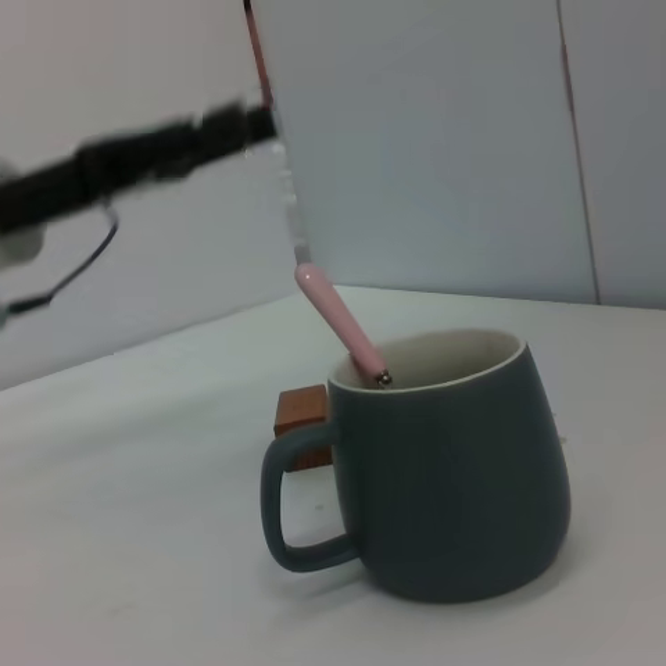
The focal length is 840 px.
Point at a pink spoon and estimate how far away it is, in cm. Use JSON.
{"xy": [340, 323], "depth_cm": 36.0}
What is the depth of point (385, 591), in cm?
34.3
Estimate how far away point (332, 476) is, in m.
0.466
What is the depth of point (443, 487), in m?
0.306
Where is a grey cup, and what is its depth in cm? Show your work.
Location: (446, 471)
Endpoints: (261, 483), (563, 457)
Apparent span = √((563 − 261)² + (483 − 457)²) = 303 px
Physical span ≈ 11.9 cm
Distance = focal length × physical span / apparent span = 840 × 11.9 / 303 = 33.0 cm
